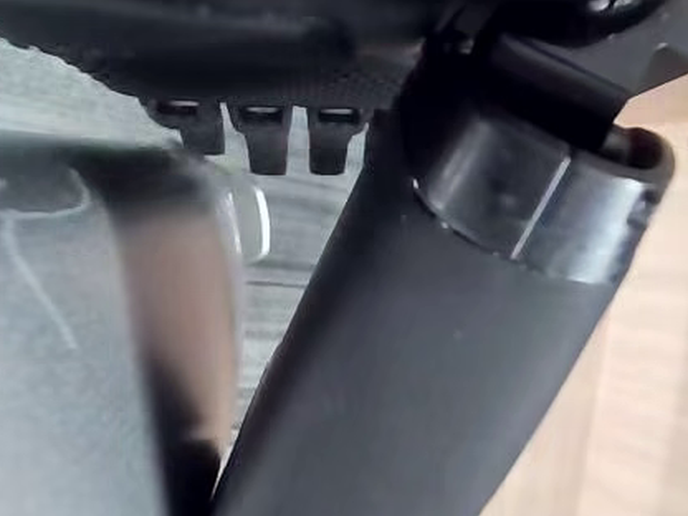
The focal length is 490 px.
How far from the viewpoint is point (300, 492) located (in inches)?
2.42

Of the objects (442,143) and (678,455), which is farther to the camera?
(678,455)

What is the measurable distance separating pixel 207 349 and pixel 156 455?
0.72 inches

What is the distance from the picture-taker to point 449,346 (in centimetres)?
5.1

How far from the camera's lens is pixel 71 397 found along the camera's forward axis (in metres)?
0.067

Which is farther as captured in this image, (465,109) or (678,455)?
(678,455)

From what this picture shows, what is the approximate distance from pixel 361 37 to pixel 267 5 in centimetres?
1.2

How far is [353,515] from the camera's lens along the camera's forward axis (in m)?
0.061

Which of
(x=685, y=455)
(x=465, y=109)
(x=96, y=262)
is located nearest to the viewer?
(x=465, y=109)

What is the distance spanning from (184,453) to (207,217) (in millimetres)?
41

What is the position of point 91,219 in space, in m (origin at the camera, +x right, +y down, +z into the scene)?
(-0.036, -0.005, 0.070)

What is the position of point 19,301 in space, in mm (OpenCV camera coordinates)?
(-41, 6, 62)

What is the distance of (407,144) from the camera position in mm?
50

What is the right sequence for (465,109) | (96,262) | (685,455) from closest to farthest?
1. (465,109)
2. (96,262)
3. (685,455)

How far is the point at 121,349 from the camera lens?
0.071 meters

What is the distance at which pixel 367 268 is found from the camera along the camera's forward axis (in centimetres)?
5.2

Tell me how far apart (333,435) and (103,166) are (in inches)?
2.08

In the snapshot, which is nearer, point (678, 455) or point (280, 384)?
point (280, 384)

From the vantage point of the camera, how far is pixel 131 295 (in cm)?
7.2

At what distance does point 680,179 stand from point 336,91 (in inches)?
29.90

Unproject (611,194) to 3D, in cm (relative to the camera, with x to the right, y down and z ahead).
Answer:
(2.5, -0.6, 4.7)

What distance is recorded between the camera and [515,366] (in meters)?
0.051
